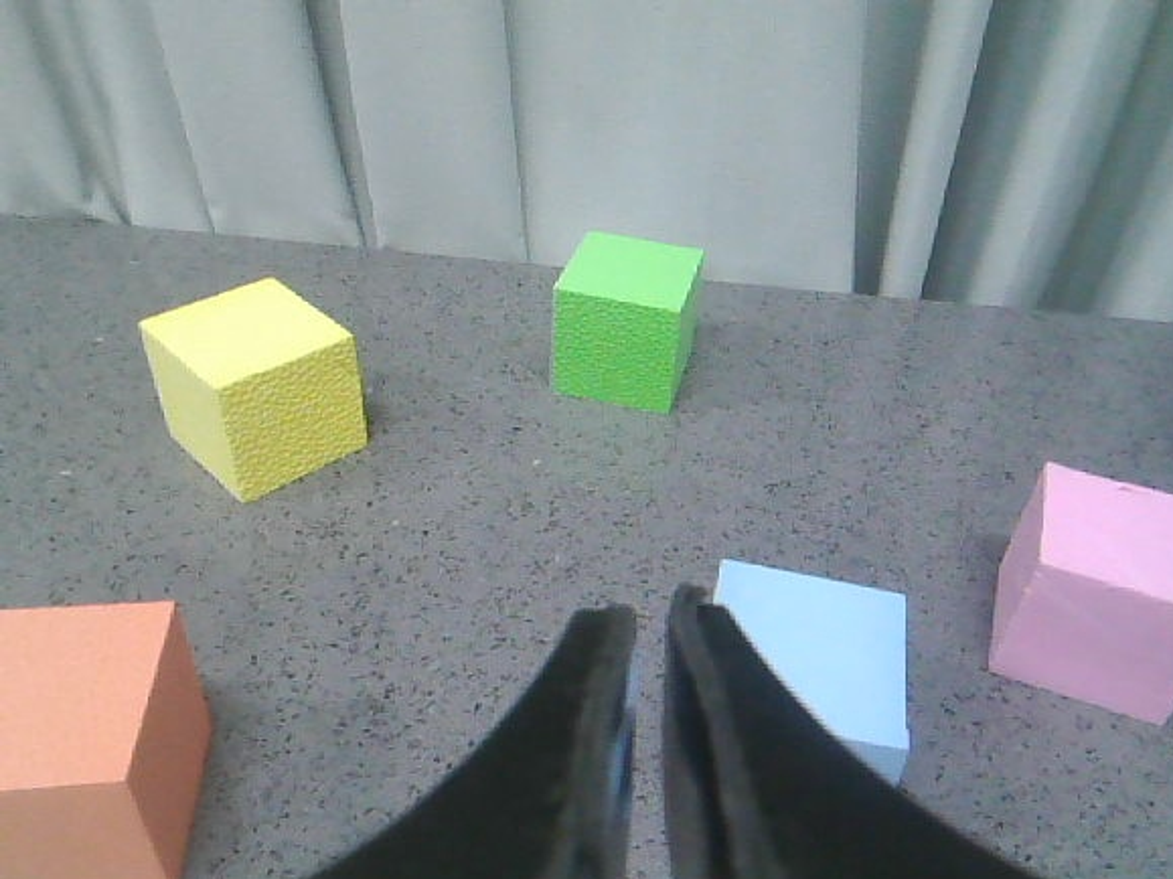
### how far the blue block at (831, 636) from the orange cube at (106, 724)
8.0 inches

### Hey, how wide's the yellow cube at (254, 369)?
3.4 inches

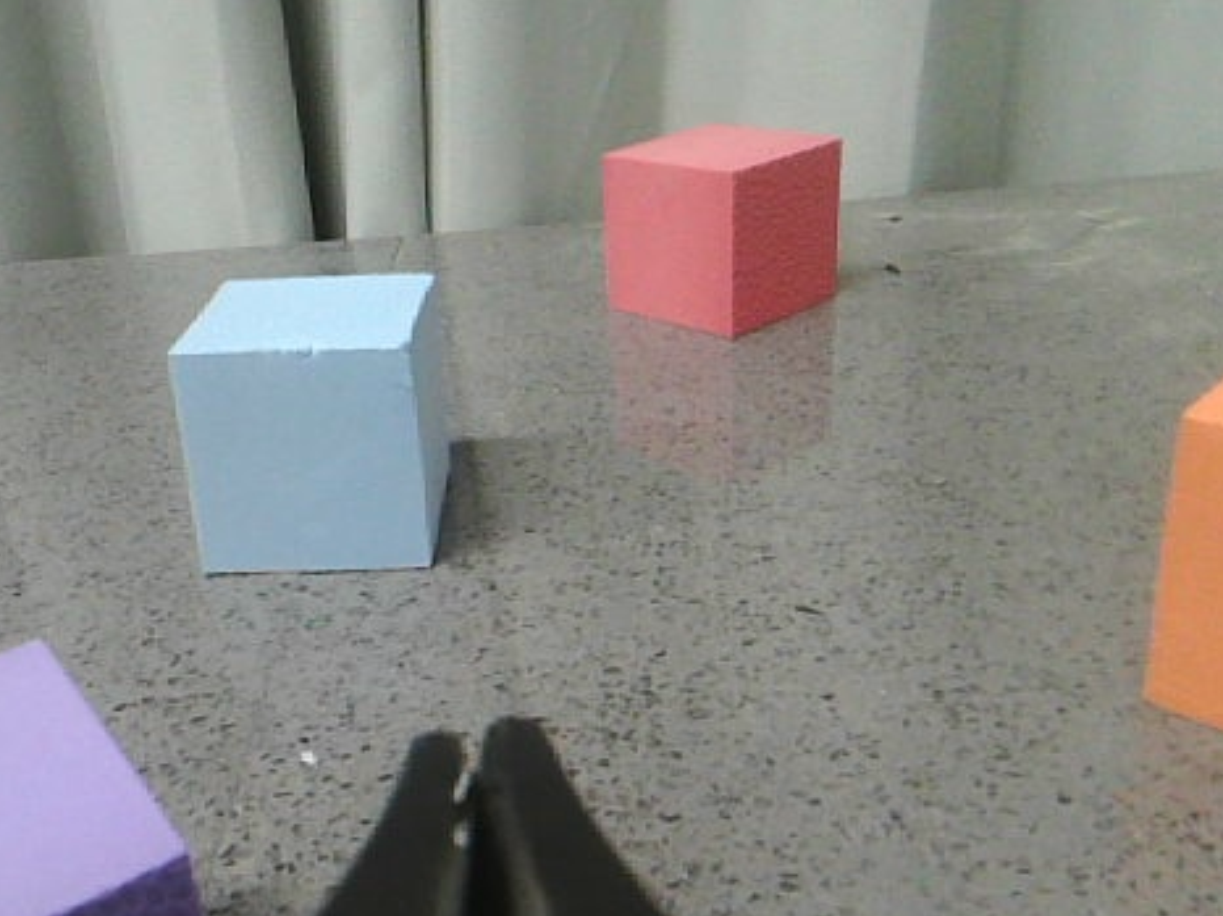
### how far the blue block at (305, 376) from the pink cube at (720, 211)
7.6 inches

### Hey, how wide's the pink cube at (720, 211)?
3.3 inches

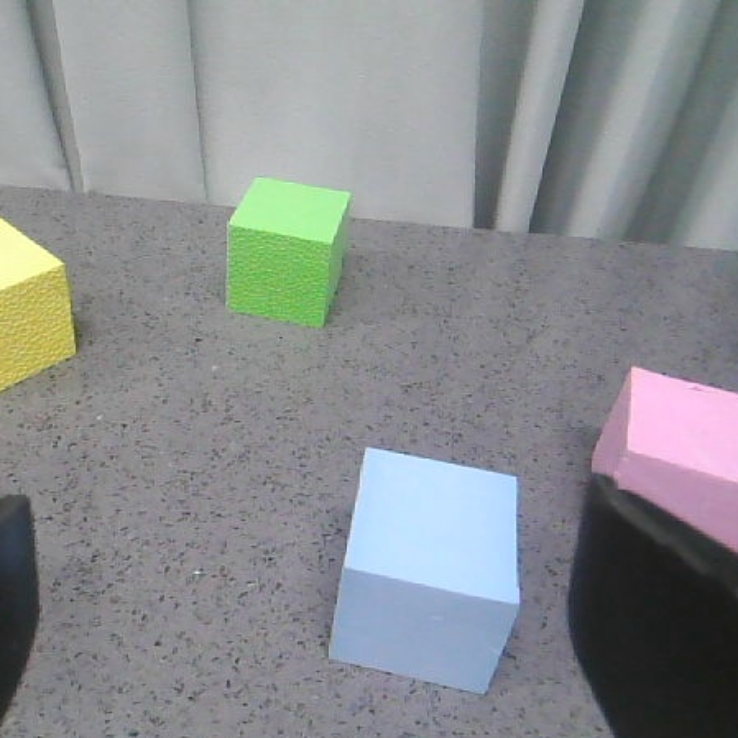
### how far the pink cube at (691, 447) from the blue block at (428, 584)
5.5 inches

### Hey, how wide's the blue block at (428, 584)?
2.3 inches

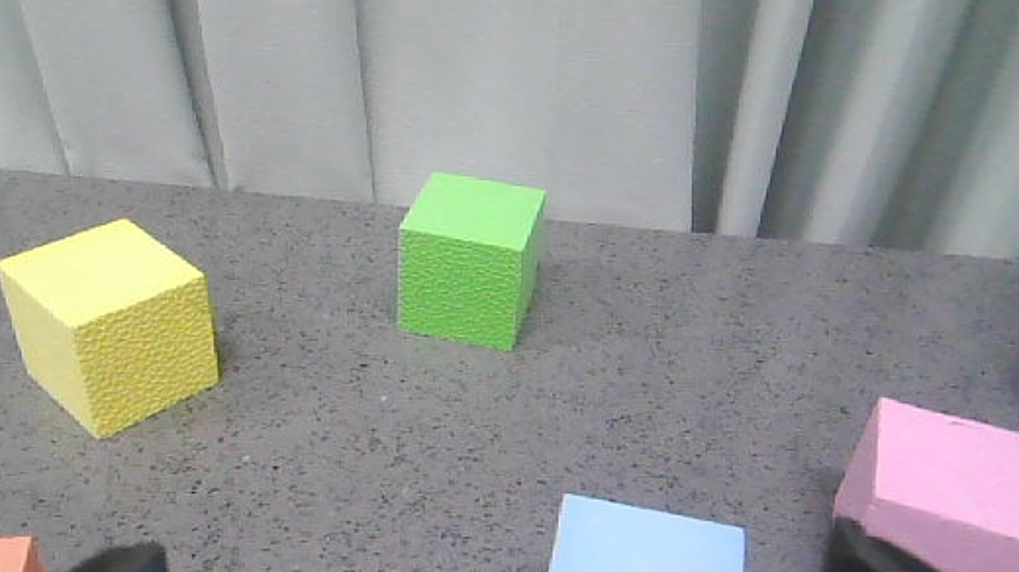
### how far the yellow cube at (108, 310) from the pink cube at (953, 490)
12.8 inches

